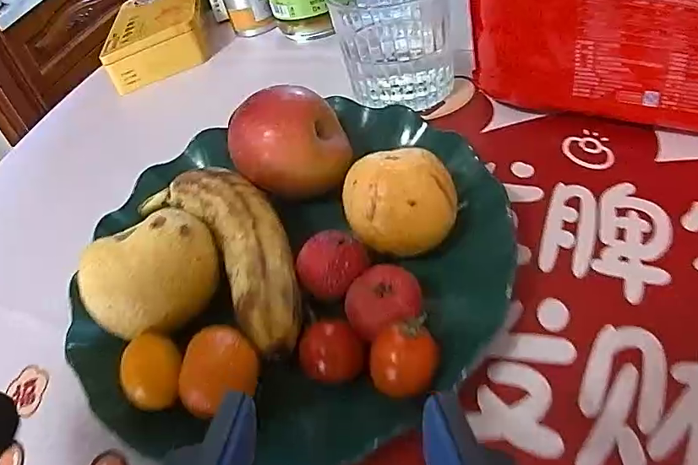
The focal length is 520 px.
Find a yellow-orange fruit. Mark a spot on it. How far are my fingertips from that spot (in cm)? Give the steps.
Where the fingertips would meet: pixel (342, 412), depth: about 12.9 cm
Yellow-orange fruit: pixel (400, 201), depth: about 22.7 cm
Forward = object depth - fingertip depth = 22.7 - 12.9 = 9.8 cm
Right of the fingertips: about 2.7 cm
Down from the fingertips: about -6.7 cm
Straight-line distance = sqrt(forward^2 + right^2 + down^2) = sqrt(9.8^2 + 2.7^2 + (-6.7)^2) = 12.2 cm
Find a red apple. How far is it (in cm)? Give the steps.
Position in the image: (286, 142)
Edges: (235, 167), (340, 122)
Size in pixels = sqrt((340 - 235)^2 + (167 - 122)^2) = 114 px
True size: about 6.3 cm
Depth = focal length * true size / size in pixels = 520 * 6.3 / 114 = 28.7 cm
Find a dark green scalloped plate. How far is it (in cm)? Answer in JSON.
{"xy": [489, 213], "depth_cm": 24.5}
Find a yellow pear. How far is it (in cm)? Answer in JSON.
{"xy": [147, 277], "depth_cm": 22.5}
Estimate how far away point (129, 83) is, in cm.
46.6
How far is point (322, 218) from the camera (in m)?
0.29
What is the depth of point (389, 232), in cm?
23.2
